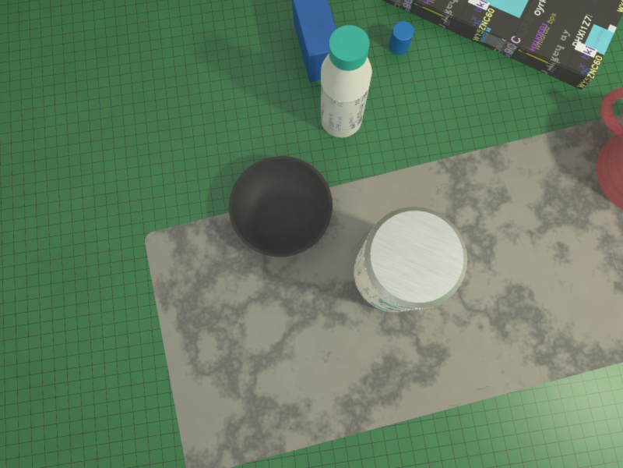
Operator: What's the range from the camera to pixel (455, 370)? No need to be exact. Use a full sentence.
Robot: In camera coordinates, pixel (455, 370) has a depth of 410 mm.
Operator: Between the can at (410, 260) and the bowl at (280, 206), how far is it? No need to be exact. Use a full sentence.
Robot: The straight-line distance between the bowl at (280, 206) and the can at (410, 260) is 162 mm.
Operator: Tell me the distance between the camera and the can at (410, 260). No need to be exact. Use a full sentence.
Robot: The camera's distance to the can at (410, 260) comes out to 319 mm.
